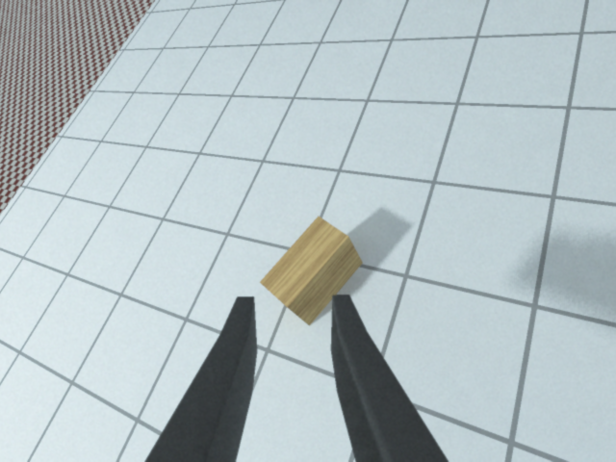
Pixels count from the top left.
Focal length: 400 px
Checking the surface at <530, 75> against the block seen at <313, 269>, the one with less depth is the block seen at <313, 269>.
Measured from the camera, the surface at <495, 38> is 10.4 inches away.
The surface at <320, 258> appears at a camera distance of 7.6 inches.
The surface at <360, 200> appears at a camera distance of 9.4 inches.
Between the surface at <376, 251> and the surface at <508, 293>, the one that lies farther from the camera is the surface at <376, 251>.
The surface at <572, 166> is at a depth of 8.2 inches.
